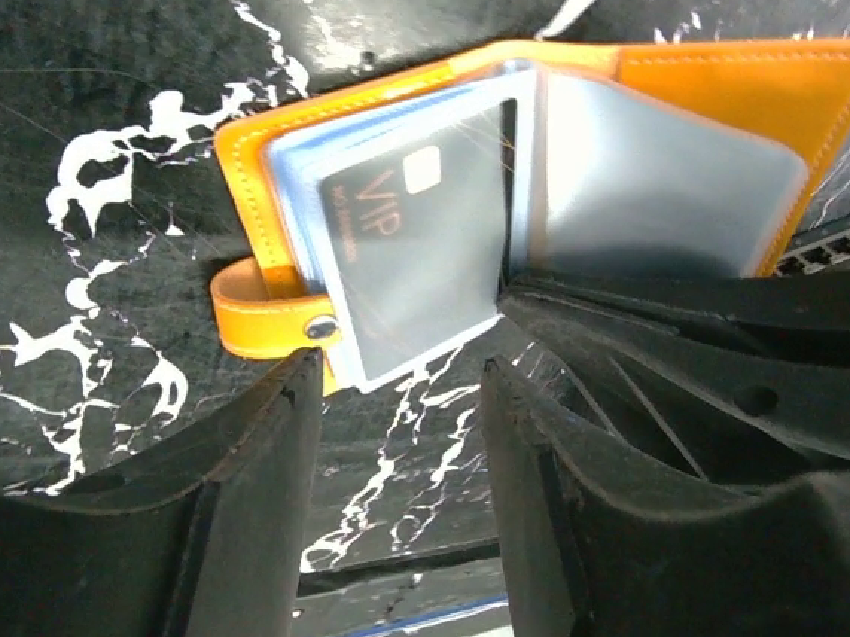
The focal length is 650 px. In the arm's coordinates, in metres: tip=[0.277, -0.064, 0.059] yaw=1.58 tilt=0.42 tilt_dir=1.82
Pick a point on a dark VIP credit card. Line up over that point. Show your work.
Dark VIP credit card: at (413, 203)
Going straight down, the gripper lands at: (351, 277)
Offset right in the image ~ 0.017 m
Offset up in the image ~ 0.019 m
Image right, in the arm's axes = (cos(yaw), sin(yaw)) = (cos(1.58), sin(1.58)) = (-0.009, 1.000)
Image up, in the arm's axes = (-sin(yaw), cos(yaw)) = (-1.000, -0.009)
Move = offset right * image right + offset up * image up = 0.017 * (-0.009, 1.000) + 0.019 * (-1.000, -0.009) = (-0.019, 0.017) m
Target = tip + move = (0.277, -0.064) + (-0.019, 0.017) = (0.258, -0.047) m
Distance to move = sqrt((-0.019)**2 + 0.017**2) = 0.025 m
Already lined up (within 0.02 m)? 0.025 >= 0.02, so no
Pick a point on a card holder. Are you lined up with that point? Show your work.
Card holder: at (780, 88)
Going straight down, the gripper lands at: (351, 277)
Offset right in the image ~ 0.098 m
Offset up in the image ~ 0.047 m
Image right, in the arm's axes = (cos(yaw), sin(yaw)) = (cos(1.58), sin(1.58)) = (-0.009, 1.000)
Image up, in the arm's axes = (-sin(yaw), cos(yaw)) = (-1.000, -0.009)
Move = offset right * image right + offset up * image up = 0.098 * (-0.009, 1.000) + 0.047 * (-1.000, -0.009) = (-0.048, 0.098) m
Target = tip + move = (0.277, -0.064) + (-0.048, 0.098) = (0.229, 0.034) m
Distance to move = sqrt((-0.048)**2 + 0.098**2) = 0.109 m
Lined up (within 0.02 m)? 0.109 >= 0.02, so no
